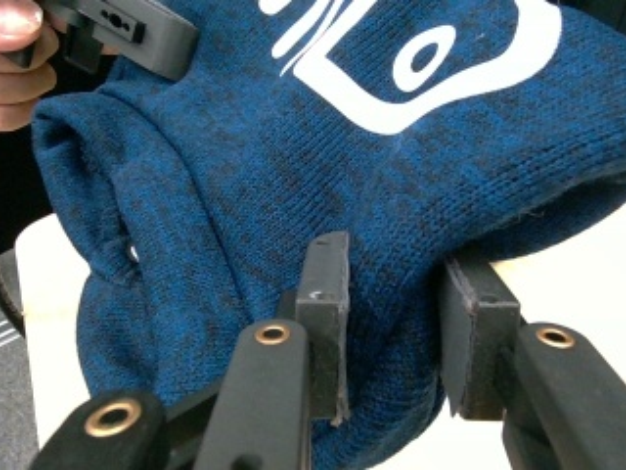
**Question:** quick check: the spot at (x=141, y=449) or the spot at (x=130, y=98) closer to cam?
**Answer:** the spot at (x=141, y=449)

